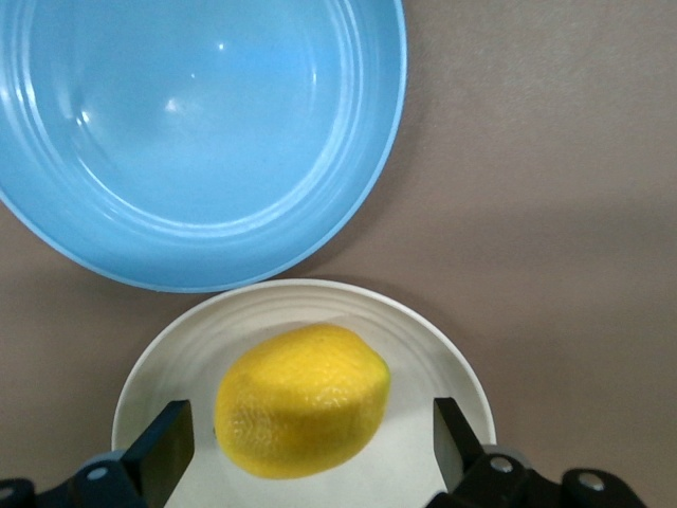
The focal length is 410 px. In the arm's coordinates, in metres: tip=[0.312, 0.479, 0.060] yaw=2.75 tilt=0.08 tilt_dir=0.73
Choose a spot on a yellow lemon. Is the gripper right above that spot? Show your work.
Yellow lemon: at (300, 401)
Going straight down, the gripper lands at: (314, 401)
Gap right in the picture ≈ -0.006 m
Gap up in the picture ≈ 0.000 m
Picture right, in the arm's axes = (cos(yaw), sin(yaw)) = (cos(2.75), sin(2.75)) = (-0.924, 0.382)
Picture up, in the arm's axes = (-sin(yaw), cos(yaw)) = (-0.382, -0.924)
Move = gap right · picture right + gap up · picture up = -0.006 · (-0.924, 0.382) + 0.000 · (-0.382, -0.924) = (0.006, -0.002) m
New position = tip + move = (0.312, 0.479) + (0.006, -0.002) = (0.318, 0.477) m
Distance to move = √(0.006² + (-0.002)²) = 0.006 m
Lined up (within 0.02 m)? 0.006 < 0.02, so yes
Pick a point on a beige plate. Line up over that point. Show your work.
Beige plate: at (424, 339)
Going straight down, the gripper lands at: (314, 401)
Gap right in the picture ≈ 0.051 m
Gap up in the picture ≈ 0.009 m
Picture right, in the arm's axes = (cos(yaw), sin(yaw)) = (cos(2.75), sin(2.75)) = (-0.924, 0.382)
Picture up, in the arm's axes = (-sin(yaw), cos(yaw)) = (-0.382, -0.924)
Move = gap right · picture right + gap up · picture up = 0.051 · (-0.924, 0.382) + 0.009 · (-0.382, -0.924) = (-0.051, 0.011) m
New position = tip + move = (0.312, 0.479) + (-0.051, 0.011) = (0.261, 0.490) m
Distance to move = √((-0.051)² + 0.011²) = 0.052 m
Lined up already (within 0.02 m)? 0.052 ≥ 0.02, so no
